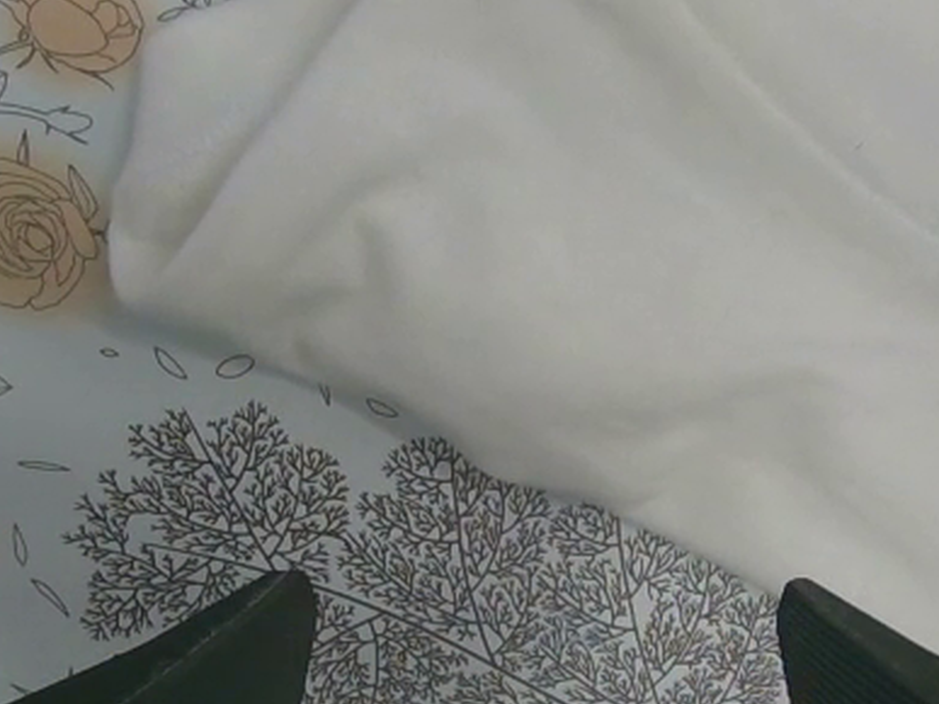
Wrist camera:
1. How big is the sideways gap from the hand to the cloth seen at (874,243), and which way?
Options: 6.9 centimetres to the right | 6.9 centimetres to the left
6.9 centimetres to the right
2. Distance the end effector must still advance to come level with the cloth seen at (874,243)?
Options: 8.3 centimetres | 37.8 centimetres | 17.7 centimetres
8.3 centimetres
